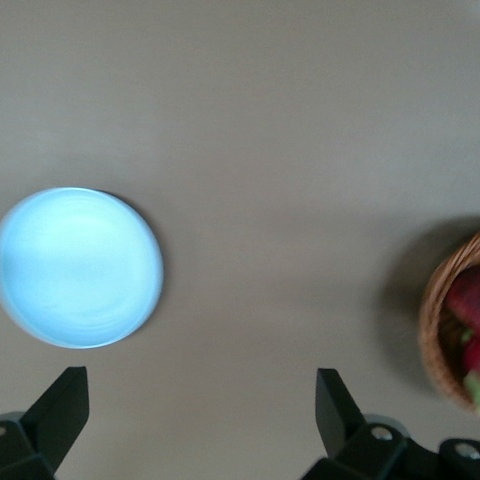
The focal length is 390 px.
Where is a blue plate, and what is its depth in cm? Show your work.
Pixel: (77, 262)
Opposite edges: (76, 188), (76, 347)
Apparent size = 347 − 188 = 159 px
True size ≈ 19.8 cm
Depth = focal length × true size / apparent size = 390 × 19.8 / 159 = 48.6 cm
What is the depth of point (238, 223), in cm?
48.0
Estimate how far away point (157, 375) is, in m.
0.51
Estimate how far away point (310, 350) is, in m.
0.51
